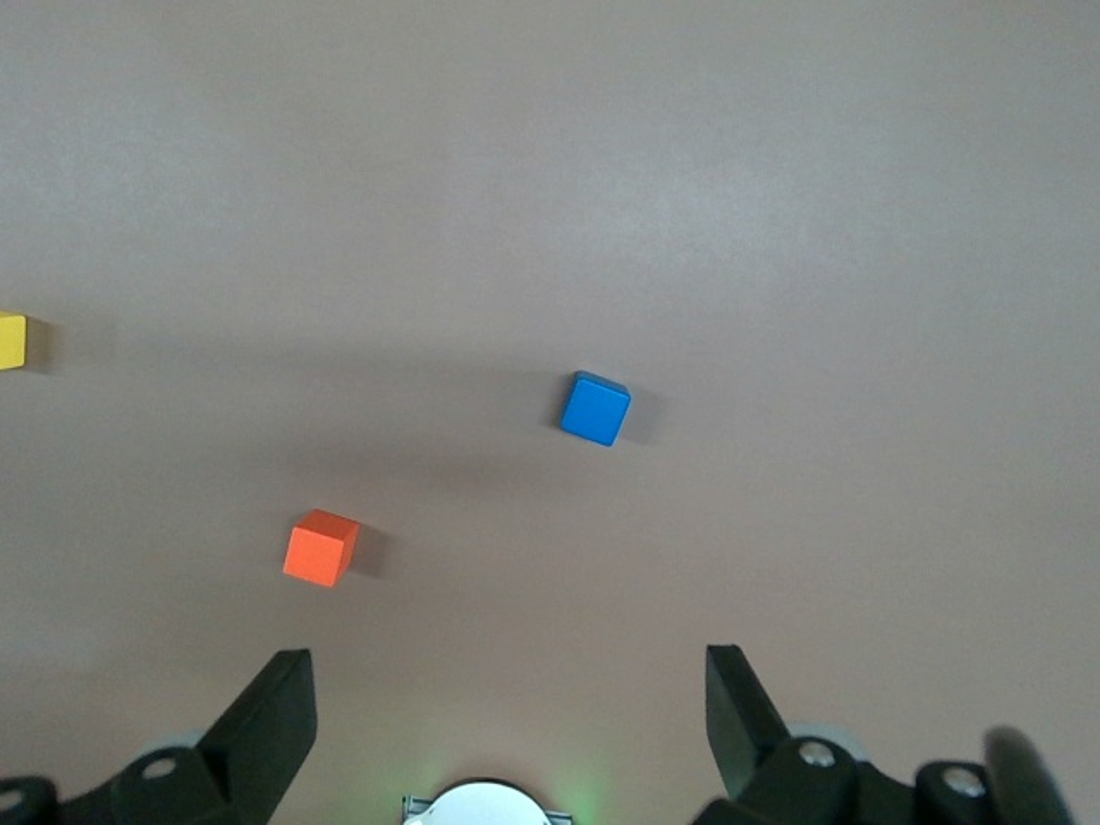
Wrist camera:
Input: Grasp planning: width of the blue block?
Output: Edge to edge, the blue block spans 5 centimetres.
Input: Kindly provide the distance between the yellow cube at (12, 325) and the blue block at (597, 404).
Output: The distance from the yellow cube at (12, 325) to the blue block at (597, 404) is 55 centimetres.
Input: What's the camera depth reading for the yellow cube?
Output: The yellow cube lies at roughly 62 centimetres from the camera.
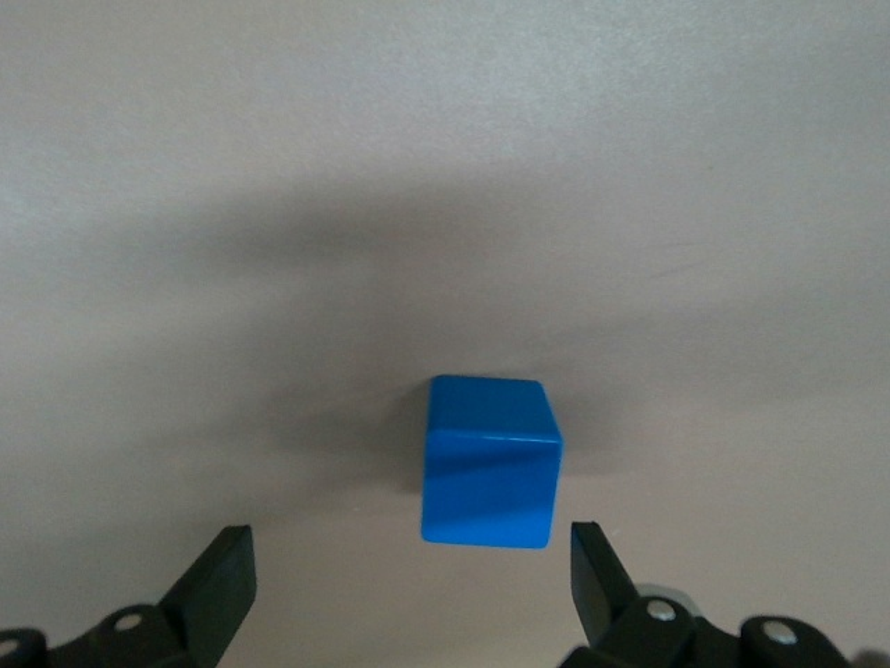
Input: What's the camera depth reading for the blue block?
Output: The blue block lies at roughly 19 centimetres from the camera.
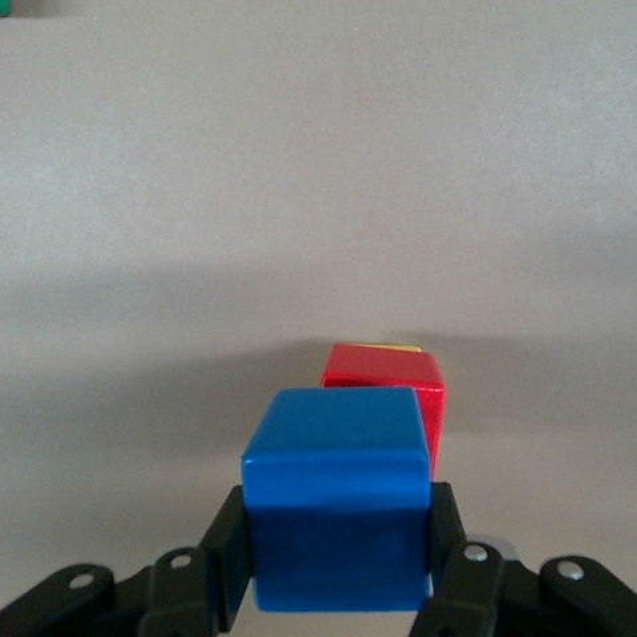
Input: What's the camera depth reading for the red block at (354, 365)?
Output: The red block at (354, 365) lies at roughly 22 centimetres from the camera.
